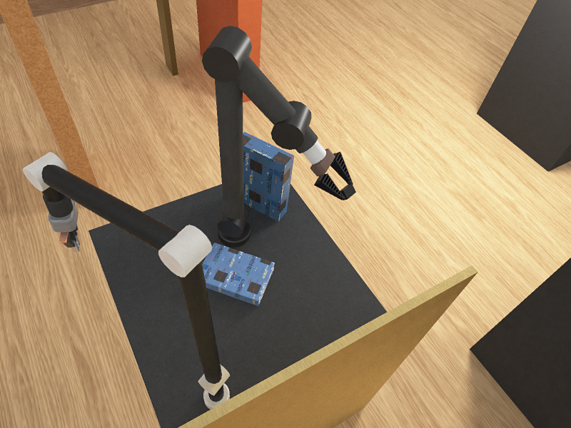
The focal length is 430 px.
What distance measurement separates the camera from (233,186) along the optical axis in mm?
1296

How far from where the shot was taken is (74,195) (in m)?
0.758

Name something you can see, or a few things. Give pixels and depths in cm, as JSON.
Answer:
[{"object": "box", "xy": [266, 177], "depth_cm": 145.5}, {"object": "book", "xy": [237, 273], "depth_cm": 140.7}]

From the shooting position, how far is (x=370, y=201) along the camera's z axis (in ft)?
8.793

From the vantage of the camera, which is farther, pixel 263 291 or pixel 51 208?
pixel 263 291

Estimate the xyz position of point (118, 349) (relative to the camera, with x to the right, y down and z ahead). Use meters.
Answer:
(-0.767, 0.626, 1.986)

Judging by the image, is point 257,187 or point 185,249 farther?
point 257,187

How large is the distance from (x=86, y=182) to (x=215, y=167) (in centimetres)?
200.0

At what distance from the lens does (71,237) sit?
1007 millimetres

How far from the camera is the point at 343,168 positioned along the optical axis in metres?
1.226

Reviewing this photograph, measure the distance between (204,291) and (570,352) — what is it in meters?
1.542

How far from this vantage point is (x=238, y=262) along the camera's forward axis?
1.434 metres

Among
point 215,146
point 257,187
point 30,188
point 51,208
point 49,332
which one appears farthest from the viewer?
point 215,146

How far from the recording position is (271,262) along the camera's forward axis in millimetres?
1445

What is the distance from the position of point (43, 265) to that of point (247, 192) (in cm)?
132.9

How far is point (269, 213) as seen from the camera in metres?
1.590

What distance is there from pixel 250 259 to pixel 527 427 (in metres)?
1.512

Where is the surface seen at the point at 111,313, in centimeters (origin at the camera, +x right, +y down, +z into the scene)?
(-84.2, 48.2, 209.2)
